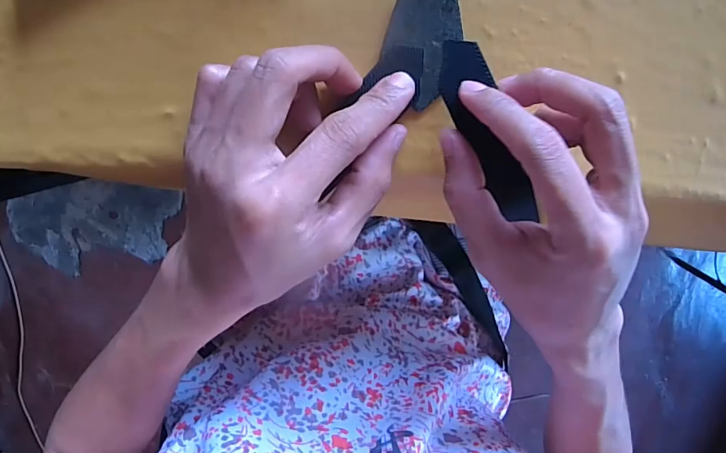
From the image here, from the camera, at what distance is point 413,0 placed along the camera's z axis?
20.1cm

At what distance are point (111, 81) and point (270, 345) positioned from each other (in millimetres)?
244

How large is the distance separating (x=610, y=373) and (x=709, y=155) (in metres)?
0.147

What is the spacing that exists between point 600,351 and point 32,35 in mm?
352

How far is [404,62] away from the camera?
21.2cm

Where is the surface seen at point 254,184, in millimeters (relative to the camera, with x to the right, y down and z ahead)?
(-40, -16, 177)

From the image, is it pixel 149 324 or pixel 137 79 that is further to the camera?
pixel 149 324

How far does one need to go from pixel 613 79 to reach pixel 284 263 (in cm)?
19.0

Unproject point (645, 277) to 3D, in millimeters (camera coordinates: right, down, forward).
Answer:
(835, 154, 1241)

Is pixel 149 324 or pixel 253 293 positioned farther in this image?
pixel 149 324

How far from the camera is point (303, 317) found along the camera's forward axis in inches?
15.45

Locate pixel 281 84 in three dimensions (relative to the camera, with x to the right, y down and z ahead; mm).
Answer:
(-30, -54, 175)

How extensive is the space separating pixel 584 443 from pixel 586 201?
0.232 meters

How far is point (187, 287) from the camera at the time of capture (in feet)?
0.759

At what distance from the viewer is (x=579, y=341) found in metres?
0.221

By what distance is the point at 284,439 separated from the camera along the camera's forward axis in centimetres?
28.1

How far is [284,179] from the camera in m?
0.179

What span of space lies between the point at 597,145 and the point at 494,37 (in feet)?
0.251

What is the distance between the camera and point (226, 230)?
18.7 cm

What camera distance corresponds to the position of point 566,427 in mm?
306
